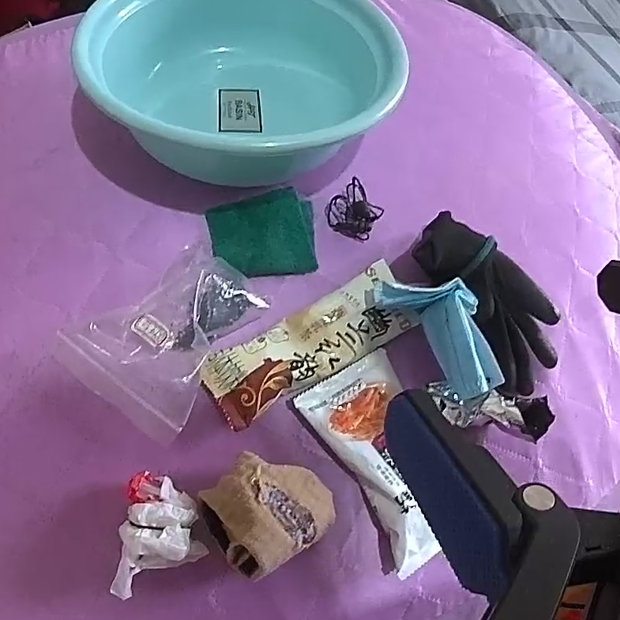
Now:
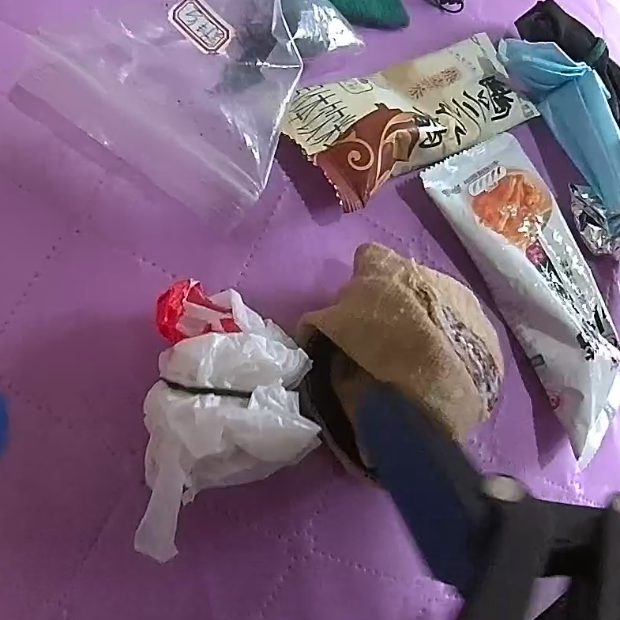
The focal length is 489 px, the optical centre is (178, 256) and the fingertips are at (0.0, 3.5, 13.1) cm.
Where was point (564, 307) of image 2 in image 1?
[385, 480]
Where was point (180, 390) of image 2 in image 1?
[133, 526]
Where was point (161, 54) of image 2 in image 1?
[128, 347]
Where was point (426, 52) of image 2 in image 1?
[320, 297]
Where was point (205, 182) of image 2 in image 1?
[153, 420]
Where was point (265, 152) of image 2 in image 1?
[187, 402]
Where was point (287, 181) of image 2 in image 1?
[207, 411]
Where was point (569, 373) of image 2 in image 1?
[390, 520]
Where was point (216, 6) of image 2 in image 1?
[159, 316]
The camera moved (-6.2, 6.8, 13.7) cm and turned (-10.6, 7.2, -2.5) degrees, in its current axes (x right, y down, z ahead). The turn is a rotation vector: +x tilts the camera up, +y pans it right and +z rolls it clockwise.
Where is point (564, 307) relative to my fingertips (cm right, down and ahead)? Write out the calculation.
Same point in image 1: (385, 480)
Lens distortion: too large to triangulate
Estimated depth ≈ 14.3 cm
Right of the camera ≈ 14.8 cm
Down from the camera ≈ 2.0 cm
Offset = (right, down, depth) - fingertips = (14.8, 2.0, 14.3) - (0.0, 3.5, 13.1) = (14.8, -1.5, 1.2) cm
Would the fingertips close on that exact spot? no
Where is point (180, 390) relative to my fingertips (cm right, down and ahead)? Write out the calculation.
Same point in image 1: (133, 526)
Lens distortion: too large to triangulate
Estimated depth ≈ 11.8 cm
Right of the camera = (x - centre x) · depth / focal length = (180 - 178) · 11.8 / 489 = 0.0 cm
Down from the camera = (y - centre y) · depth / focal length = (390 - 256) · 11.8 / 489 = 3.2 cm
Offset = (right, down, depth) - fingertips = (0.0, 3.2, 11.8) - (0.0, 3.5, 13.1) = (0.0, -0.3, -1.3) cm
Would the fingertips close on that exact spot? yes
